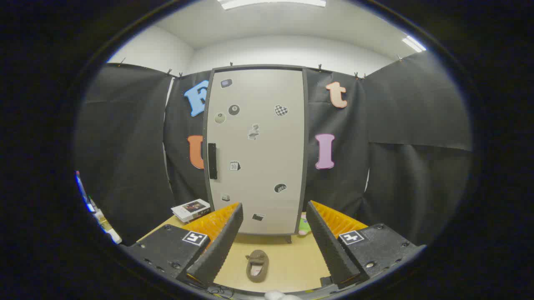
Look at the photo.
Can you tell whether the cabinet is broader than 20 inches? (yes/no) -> no
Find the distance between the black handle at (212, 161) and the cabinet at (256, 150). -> 6.7 inches
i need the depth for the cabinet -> 18.9 inches
